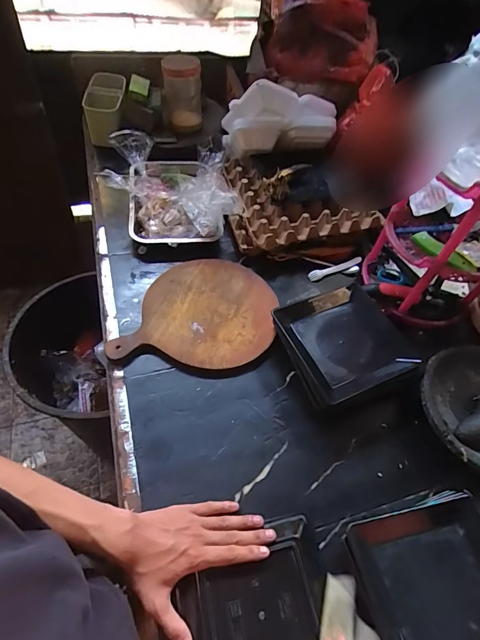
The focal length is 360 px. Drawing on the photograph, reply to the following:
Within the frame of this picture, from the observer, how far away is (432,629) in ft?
1.45

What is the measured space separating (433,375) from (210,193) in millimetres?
541

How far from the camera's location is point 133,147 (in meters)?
0.89

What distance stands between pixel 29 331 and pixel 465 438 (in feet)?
3.78

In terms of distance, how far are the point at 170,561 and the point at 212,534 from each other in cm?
6.1

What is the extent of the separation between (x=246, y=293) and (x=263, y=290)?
3.5 centimetres

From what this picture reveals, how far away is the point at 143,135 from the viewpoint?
2.846 feet

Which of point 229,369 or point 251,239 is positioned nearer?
point 229,369

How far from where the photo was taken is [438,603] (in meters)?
0.46

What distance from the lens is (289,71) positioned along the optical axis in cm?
96.0

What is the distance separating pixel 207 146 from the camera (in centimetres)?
86.4

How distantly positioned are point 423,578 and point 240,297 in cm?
51.3

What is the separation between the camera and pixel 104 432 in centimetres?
132.3

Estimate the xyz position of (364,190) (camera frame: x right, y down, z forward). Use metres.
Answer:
(0.306, -0.320, 0.893)

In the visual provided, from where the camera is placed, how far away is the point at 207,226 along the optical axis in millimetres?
761

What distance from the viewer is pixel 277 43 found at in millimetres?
938

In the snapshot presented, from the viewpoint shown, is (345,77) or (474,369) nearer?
(474,369)

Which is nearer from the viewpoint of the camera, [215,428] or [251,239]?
[215,428]

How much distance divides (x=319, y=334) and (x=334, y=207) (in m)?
0.34

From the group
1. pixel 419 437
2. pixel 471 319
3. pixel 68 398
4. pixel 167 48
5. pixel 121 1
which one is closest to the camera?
pixel 419 437

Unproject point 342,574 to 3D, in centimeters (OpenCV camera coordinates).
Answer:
(13.6, 33.9, 48.3)

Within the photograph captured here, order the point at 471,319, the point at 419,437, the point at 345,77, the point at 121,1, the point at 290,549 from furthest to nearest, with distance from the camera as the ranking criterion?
the point at 121,1, the point at 345,77, the point at 471,319, the point at 419,437, the point at 290,549

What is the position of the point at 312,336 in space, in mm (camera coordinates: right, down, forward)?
(131, 29, 648)
